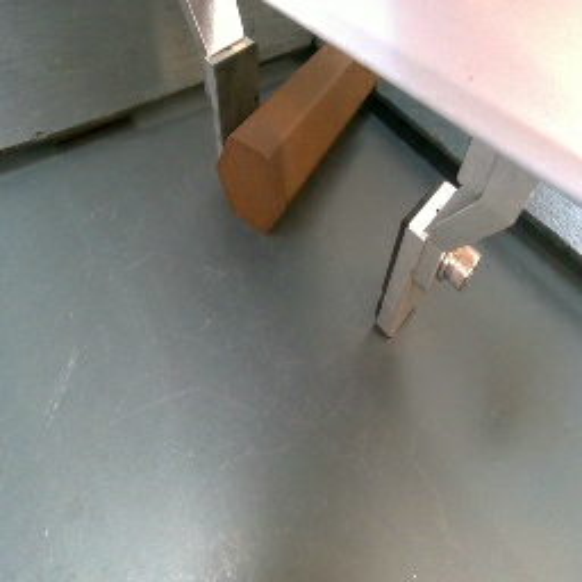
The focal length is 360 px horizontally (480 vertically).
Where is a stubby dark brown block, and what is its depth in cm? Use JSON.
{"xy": [264, 162], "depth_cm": 12.8}
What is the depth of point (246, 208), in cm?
14.8
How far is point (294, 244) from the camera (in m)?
0.148
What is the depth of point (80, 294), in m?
0.127
